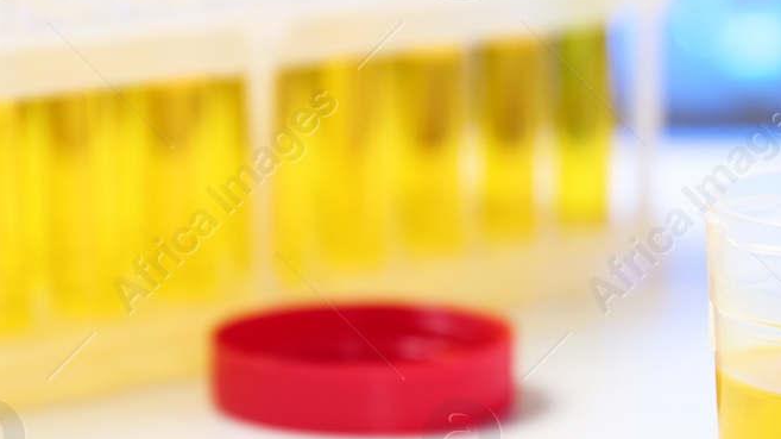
What's the z-distance of the red plastic lid at (360, 368) from the camera? Answer: 24 inches
Can you estimate how long the red plastic lid at (360, 368) is? Answer: 2 inches
